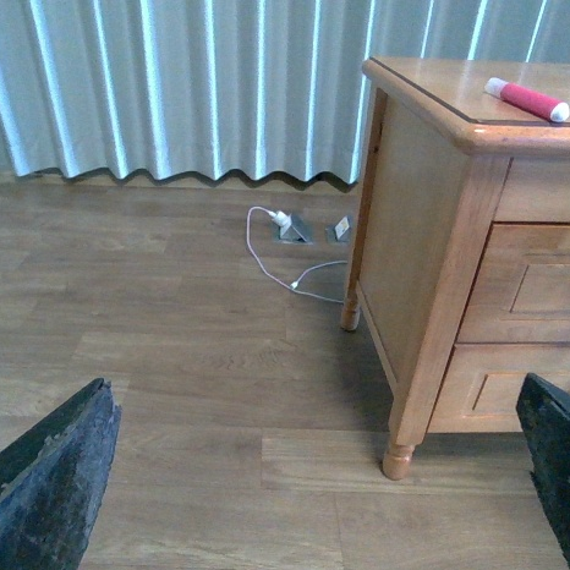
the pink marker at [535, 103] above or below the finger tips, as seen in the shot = above
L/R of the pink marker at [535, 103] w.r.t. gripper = right
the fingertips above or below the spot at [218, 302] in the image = below
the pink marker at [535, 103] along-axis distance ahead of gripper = 37.3 centimeters
